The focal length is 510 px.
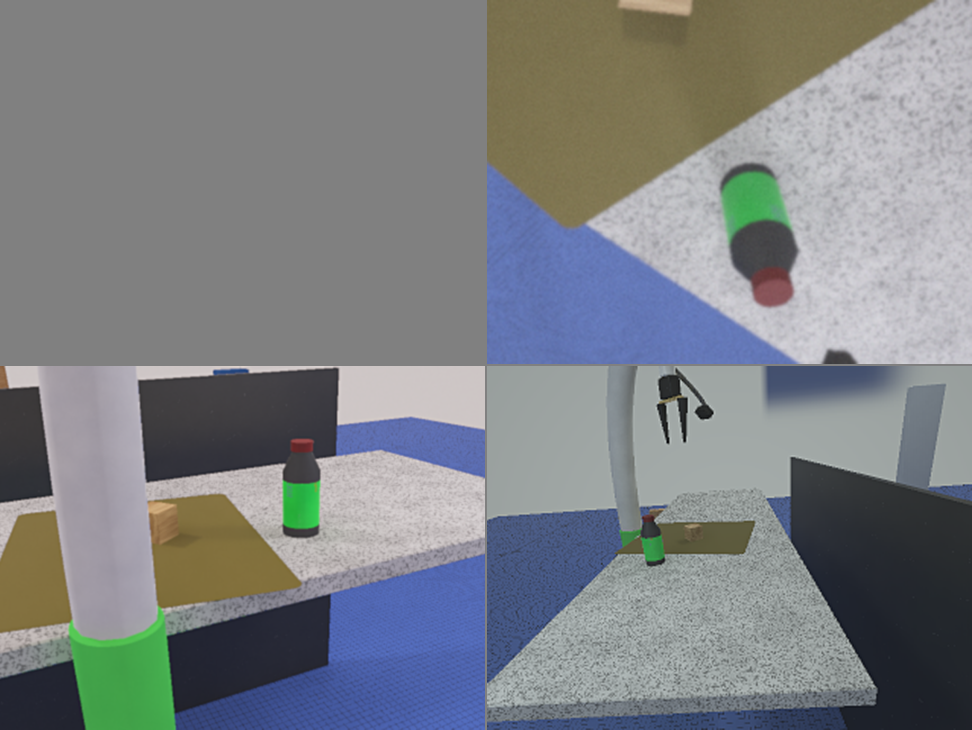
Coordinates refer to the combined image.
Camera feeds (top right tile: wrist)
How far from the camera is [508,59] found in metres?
0.38

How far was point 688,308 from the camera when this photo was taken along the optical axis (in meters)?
1.68

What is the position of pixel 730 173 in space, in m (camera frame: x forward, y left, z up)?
(0.459, 0.001, 0.007)

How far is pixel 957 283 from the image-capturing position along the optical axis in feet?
1.93

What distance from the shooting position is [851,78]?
0.43 m

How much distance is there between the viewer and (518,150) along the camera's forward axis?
16.65 inches

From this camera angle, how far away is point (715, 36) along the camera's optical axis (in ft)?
1.29

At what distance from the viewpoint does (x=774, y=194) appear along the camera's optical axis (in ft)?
1.41

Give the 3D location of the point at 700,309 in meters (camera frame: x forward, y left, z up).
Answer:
(1.691, 0.100, -0.435)

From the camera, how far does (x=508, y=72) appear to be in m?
0.38

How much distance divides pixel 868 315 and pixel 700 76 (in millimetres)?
361
